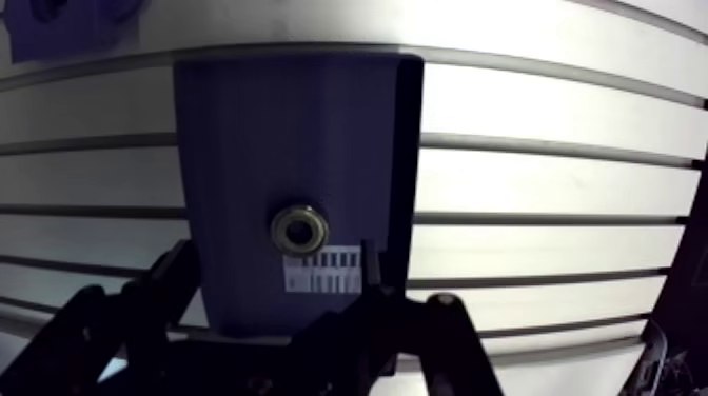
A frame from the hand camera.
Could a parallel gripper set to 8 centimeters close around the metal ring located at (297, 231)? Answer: Yes.
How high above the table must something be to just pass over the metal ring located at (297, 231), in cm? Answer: Its top is 1.9 centimeters up.
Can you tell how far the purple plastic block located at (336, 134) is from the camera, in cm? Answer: The camera is 22.2 centimeters from the purple plastic block located at (336, 134).
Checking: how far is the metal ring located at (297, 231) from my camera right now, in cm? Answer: Approximately 24.0 centimeters.
